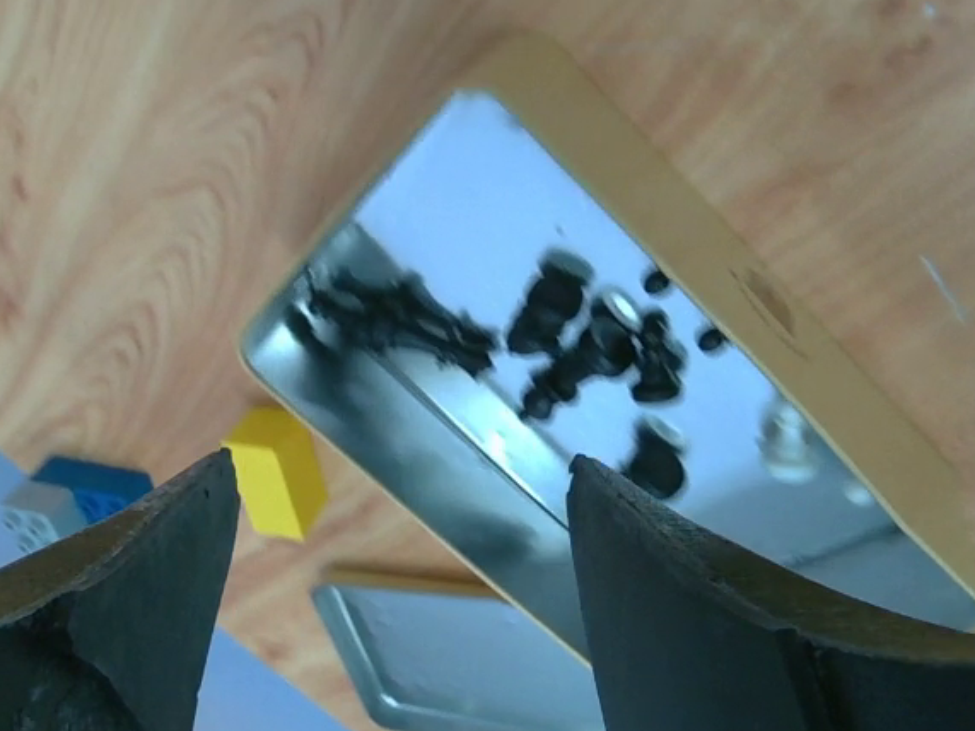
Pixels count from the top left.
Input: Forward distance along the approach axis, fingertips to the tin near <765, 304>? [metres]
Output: 0.051
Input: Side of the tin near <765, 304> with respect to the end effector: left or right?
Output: right
